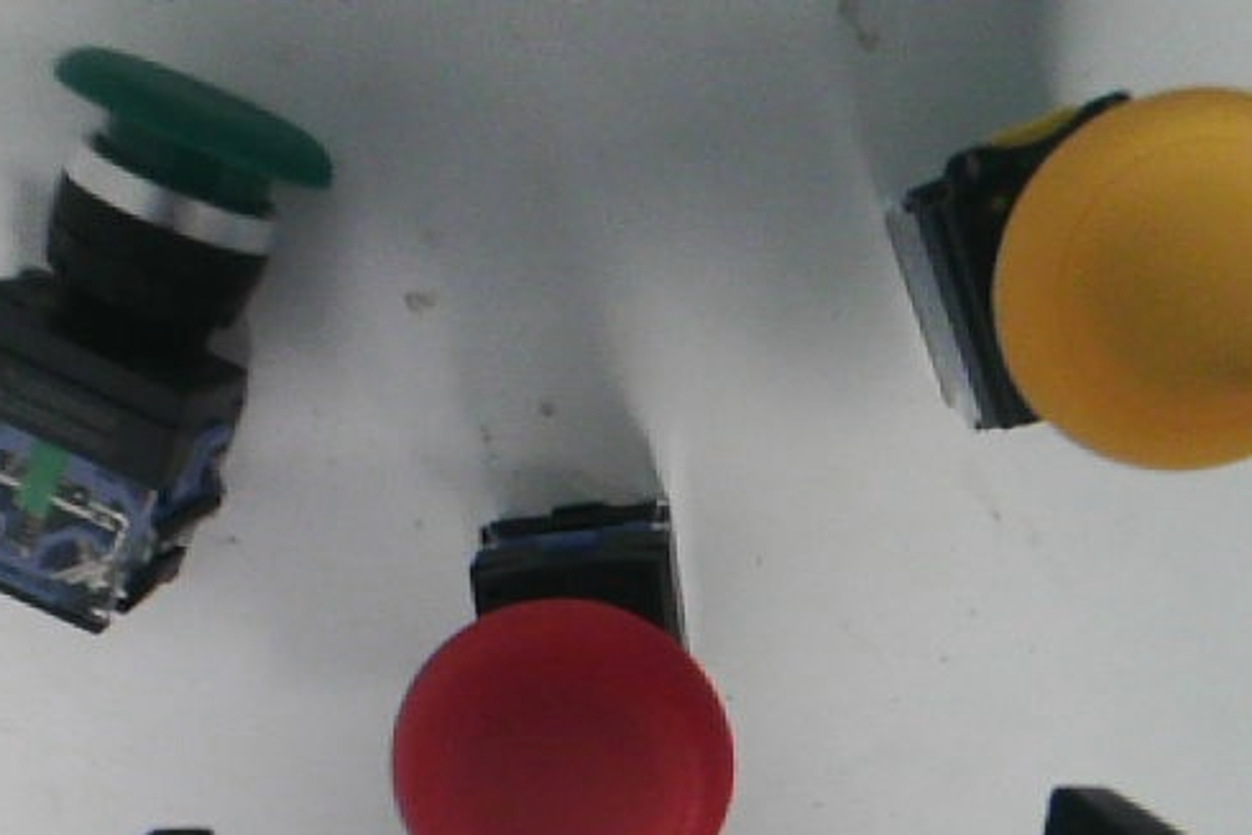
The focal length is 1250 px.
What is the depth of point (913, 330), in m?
0.201
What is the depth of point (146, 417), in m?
0.176
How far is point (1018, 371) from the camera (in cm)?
13.0
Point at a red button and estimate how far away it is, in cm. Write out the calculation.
Pixel: (565, 739)
Endpoints: (392, 763), (732, 763)
Size in pixels = 732 - 392 = 340 px
Physical size ~ 3.8 cm
Depth = focal length * physical size / size in pixels = 1250 * 3.8 / 340 = 14.0 cm
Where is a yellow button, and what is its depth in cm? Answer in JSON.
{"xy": [1189, 279], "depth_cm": 12.4}
